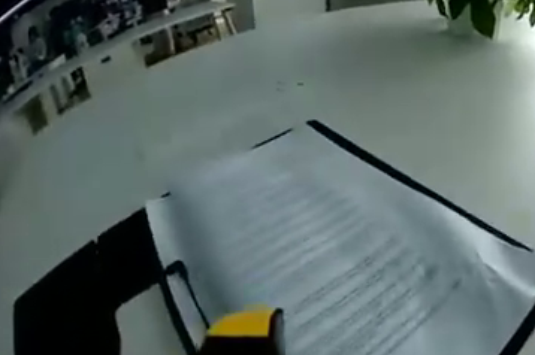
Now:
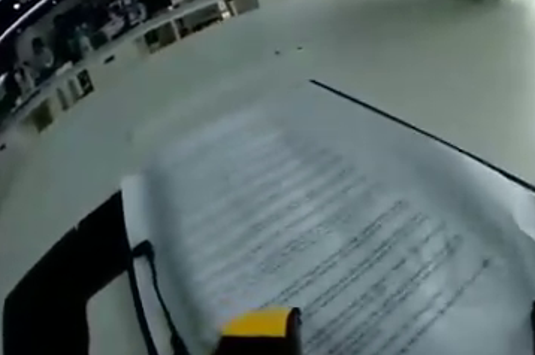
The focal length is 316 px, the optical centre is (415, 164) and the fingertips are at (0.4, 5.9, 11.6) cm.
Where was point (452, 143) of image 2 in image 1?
[433, 193]
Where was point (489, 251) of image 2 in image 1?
[460, 275]
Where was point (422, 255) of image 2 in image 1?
[408, 280]
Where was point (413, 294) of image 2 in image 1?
[400, 308]
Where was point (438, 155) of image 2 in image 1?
[421, 204]
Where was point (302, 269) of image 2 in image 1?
[313, 287]
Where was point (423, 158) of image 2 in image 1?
[409, 206]
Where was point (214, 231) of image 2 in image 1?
[241, 255]
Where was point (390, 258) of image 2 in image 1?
[384, 281]
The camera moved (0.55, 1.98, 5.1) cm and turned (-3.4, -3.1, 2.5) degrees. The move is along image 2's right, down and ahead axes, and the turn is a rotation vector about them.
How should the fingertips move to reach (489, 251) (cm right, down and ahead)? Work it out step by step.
Same point in image 1: (460, 275)
Lens distortion: small
Without the rotation = (460, 275) rotated by (3.4, 3.1, -2.5) degrees = (481, 253)
Parallax in x = 481 − 489 = -8 px, too small to triangulate
Depth by eye ≈ 14.0 cm
Right of the camera ≈ 3.4 cm
Down from the camera ≈ 4.1 cm
From the fingertips = (right, down, depth) − fingertips = (3.4, 4.1, 14.0) − (0.4, 5.9, 11.6) = (3.0, -1.8, 2.4) cm
Would closing now pinch that exact spot? no
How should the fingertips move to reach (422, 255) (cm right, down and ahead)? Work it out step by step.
Same point in image 1: (408, 280)
Lens distortion: small
Without the rotation = (408, 280) rotated by (3.4, 3.1, -2.5) degrees = (430, 259)
Parallax in x = 430 − 422 = 8 px, too small to triangulate
Depth by eye ≈ 14.2 cm
Right of the camera = (x − centre x) × depth / focal length = (422 − 415) × 14.2 / 316 = 0.3 cm
Down from the camera = (y − centre y) × depth / focal length = (255 − 164) × 14.2 / 316 = 4.1 cm
From the fingertips = (right, down, depth) − fingertips = (0.3, 4.1, 14.2) − (0.4, 5.9, 11.6) = (-0.1, -1.8, 2.6) cm
Would closing now pinch that exact spot? no
